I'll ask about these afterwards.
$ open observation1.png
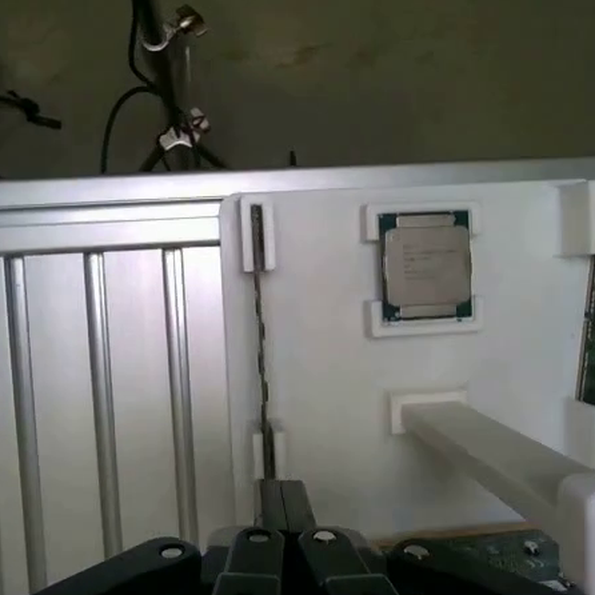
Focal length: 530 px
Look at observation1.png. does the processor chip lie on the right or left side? right
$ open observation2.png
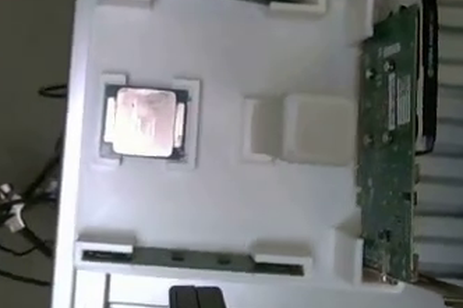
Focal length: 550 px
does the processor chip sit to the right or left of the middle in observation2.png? left
